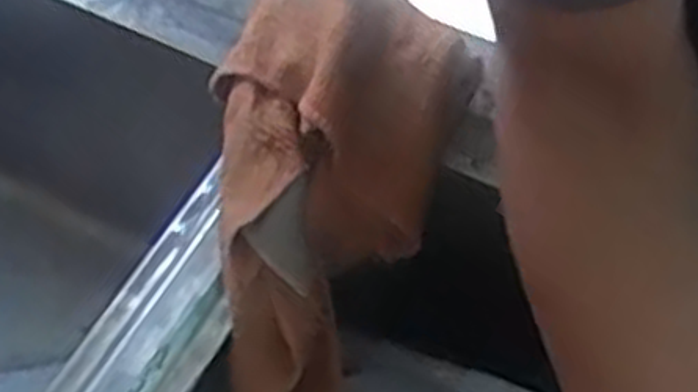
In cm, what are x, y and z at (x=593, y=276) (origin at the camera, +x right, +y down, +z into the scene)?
(8.1, 2.7, 37.0)

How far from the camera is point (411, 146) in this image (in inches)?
18.92

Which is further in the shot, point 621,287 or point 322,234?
point 322,234

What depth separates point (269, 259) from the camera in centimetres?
45.2

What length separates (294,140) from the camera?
461 millimetres

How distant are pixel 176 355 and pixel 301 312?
5.4cm

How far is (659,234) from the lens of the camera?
0.369m

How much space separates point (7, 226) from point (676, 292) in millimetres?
551

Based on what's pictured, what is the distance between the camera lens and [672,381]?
1.231 feet

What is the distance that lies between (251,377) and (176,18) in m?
0.190

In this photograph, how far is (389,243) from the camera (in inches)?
18.82

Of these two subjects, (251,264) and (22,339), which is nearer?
(251,264)

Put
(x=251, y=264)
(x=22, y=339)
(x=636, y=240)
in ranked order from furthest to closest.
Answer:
(x=22, y=339), (x=251, y=264), (x=636, y=240)

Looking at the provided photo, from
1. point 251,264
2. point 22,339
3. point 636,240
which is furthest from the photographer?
point 22,339

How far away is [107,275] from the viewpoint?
727 mm

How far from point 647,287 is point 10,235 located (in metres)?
0.532

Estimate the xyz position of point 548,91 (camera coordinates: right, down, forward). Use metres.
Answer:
(0.064, -0.033, 0.359)

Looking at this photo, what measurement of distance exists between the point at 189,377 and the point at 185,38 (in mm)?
178

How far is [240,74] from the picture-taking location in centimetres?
47.2

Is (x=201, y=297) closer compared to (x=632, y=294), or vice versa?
(x=632, y=294)

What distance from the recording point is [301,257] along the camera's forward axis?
45.8 centimetres

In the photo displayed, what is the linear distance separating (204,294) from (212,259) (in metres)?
0.016

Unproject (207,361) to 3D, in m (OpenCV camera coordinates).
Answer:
(-0.056, 0.066, 0.445)
